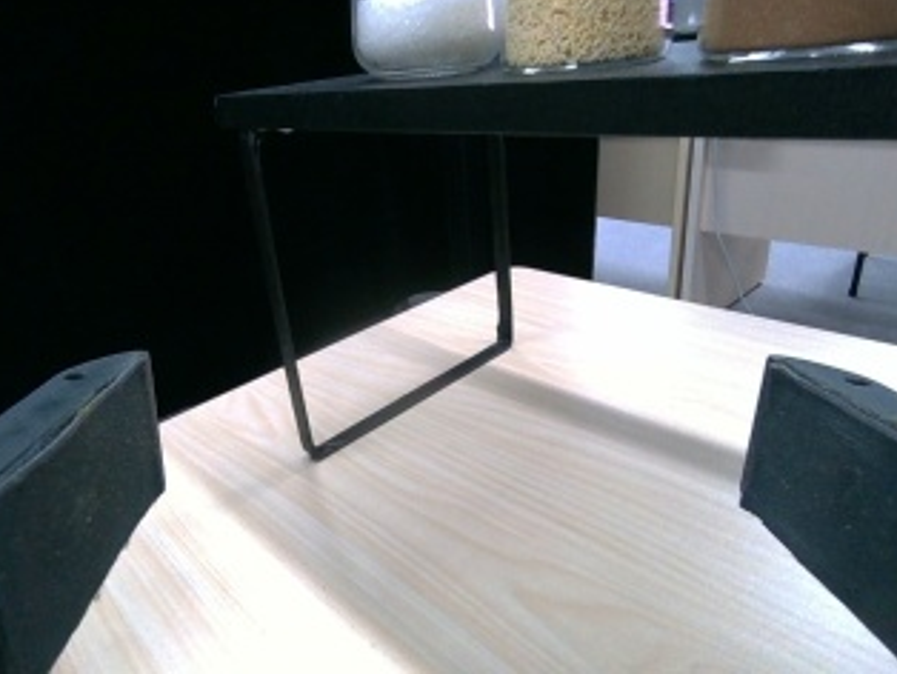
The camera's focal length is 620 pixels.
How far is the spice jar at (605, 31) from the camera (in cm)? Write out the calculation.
Physical size ≈ 5.1 cm
Edges: (507, 31), (664, 31)
Size in pixels = 664 - 507 = 157 px
Distance = focal length × physical size / size in pixels = 620 × 5.1 / 157 = 20.1 cm
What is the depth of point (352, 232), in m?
1.295
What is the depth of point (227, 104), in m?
0.312
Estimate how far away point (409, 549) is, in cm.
31.5
